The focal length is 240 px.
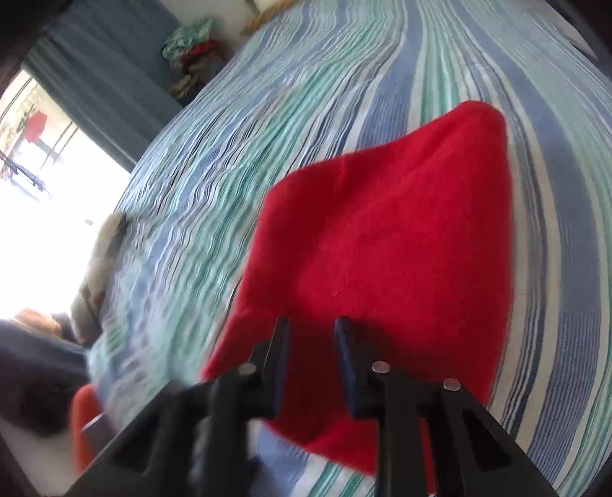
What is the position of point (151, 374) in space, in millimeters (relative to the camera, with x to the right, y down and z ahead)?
(-203, 143, 231)

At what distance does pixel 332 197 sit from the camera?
0.574ft

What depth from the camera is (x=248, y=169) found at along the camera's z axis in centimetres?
28.8

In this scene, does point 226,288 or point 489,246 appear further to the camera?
point 226,288

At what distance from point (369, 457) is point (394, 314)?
0.276ft

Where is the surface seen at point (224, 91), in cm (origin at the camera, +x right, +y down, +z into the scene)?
(-30.6, -63.5, 65.3)

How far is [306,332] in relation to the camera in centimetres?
14.5

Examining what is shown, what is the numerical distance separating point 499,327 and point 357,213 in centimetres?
11.8

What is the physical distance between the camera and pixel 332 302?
145 millimetres

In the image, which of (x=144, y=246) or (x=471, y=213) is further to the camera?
(x=144, y=246)

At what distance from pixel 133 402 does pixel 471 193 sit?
43.2cm

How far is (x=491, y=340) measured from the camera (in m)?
0.09

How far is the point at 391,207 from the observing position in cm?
14.2

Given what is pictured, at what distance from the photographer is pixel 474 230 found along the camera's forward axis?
0.10 m

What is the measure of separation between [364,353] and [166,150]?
0.80 m

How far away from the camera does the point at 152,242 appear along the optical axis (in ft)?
1.17

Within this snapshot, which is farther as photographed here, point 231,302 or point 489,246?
point 231,302
